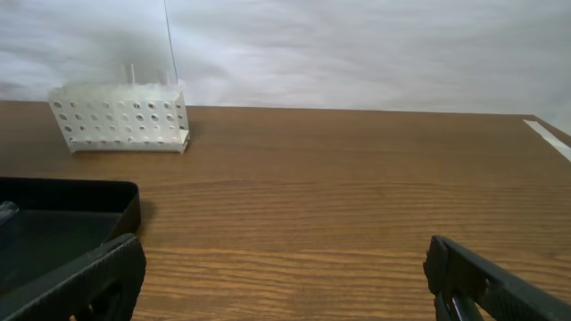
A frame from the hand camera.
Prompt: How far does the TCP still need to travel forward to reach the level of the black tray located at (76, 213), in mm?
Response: 165

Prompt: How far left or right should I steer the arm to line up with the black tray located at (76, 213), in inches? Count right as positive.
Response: -10.1

